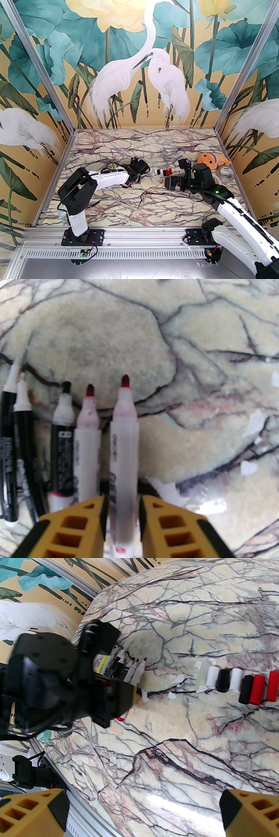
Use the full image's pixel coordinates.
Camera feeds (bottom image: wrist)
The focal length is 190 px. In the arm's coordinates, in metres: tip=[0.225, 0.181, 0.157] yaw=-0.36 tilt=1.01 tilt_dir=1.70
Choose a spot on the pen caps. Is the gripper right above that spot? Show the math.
Pen caps: at (236, 682)
Going straight down, the gripper lands at: (221, 772)
Error right in the picture ≈ 0.036 m
Error up in the picture ≈ 0.114 m
Picture right, in the arm's axes = (cos(yaw), sin(yaw)) = (cos(-0.36), sin(-0.36)) = (0.936, -0.352)
Picture up, in the arm's axes = (-sin(yaw), cos(yaw)) = (0.352, 0.936)
Move = error right × picture right + error up × picture up = 0.036 × (0.936, -0.352) + 0.114 × (0.352, 0.936) = (0.074, 0.094) m
Target = tip + move = (0.225, 0.181) + (0.074, 0.094) = (0.299, 0.275) m
Length of the move = √(0.074² + 0.094²) = 0.120 m
Lined up (within 0.02 m)? 0.120 ≥ 0.02, so no
